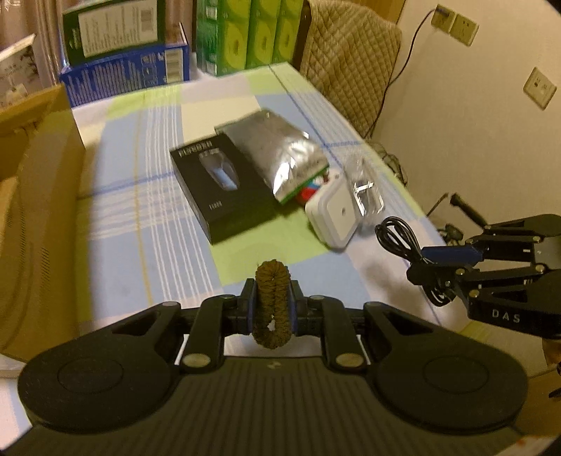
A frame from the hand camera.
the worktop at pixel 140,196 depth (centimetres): 30
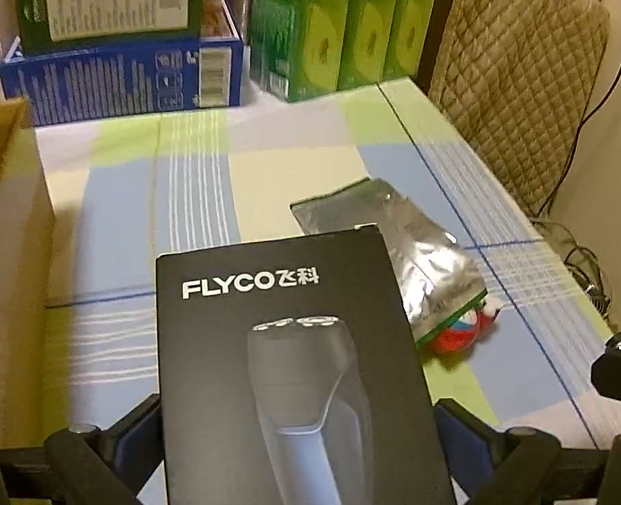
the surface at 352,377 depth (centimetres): 13
